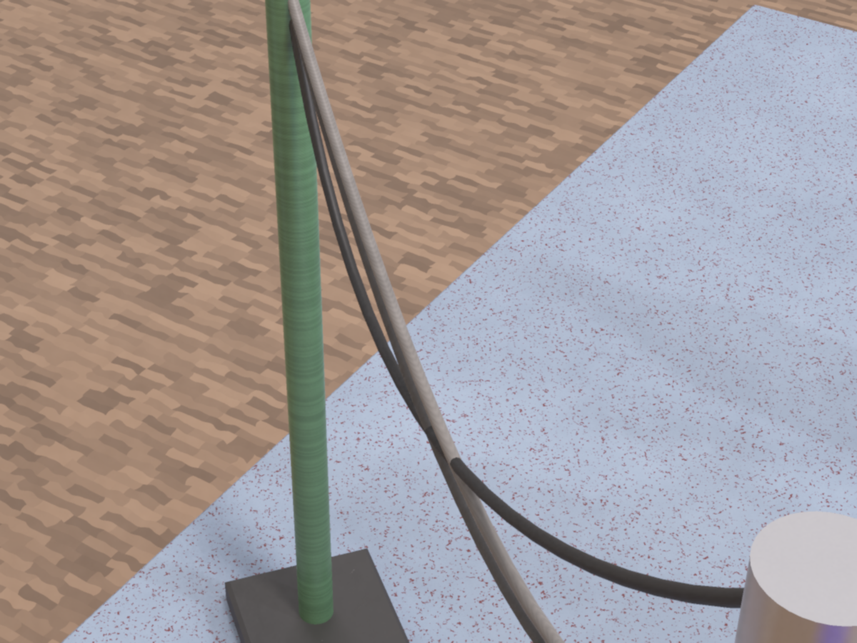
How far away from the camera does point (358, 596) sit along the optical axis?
733mm

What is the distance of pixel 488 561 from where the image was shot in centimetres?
44.3

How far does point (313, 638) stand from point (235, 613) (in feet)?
0.129

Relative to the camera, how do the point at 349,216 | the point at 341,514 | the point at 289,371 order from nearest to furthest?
the point at 349,216 → the point at 289,371 → the point at 341,514

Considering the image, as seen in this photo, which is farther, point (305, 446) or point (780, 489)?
point (780, 489)

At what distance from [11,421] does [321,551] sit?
166.7 centimetres

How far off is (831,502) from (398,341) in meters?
0.388

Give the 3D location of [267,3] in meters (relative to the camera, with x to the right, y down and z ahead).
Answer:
(-0.053, -0.105, 0.545)

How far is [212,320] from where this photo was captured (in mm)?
2464

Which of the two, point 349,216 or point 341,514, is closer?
point 349,216

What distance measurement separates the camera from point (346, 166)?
0.516 meters

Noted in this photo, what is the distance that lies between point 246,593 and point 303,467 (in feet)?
0.322

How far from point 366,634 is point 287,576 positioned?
0.164 feet

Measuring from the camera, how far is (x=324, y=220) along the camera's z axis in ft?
8.803

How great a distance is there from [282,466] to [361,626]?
129 millimetres

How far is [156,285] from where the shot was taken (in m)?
2.534

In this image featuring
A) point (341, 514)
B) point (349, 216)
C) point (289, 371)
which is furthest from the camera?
point (341, 514)

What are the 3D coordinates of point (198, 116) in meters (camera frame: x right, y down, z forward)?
(-0.412, -0.368, 2.950)

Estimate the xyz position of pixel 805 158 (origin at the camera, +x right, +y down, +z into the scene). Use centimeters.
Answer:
(24.4, -10.6, 106.5)

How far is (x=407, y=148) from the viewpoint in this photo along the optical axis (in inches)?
112.79

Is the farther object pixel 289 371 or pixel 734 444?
pixel 734 444

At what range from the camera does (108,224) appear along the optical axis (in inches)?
105.02

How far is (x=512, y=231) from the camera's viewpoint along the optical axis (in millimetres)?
993
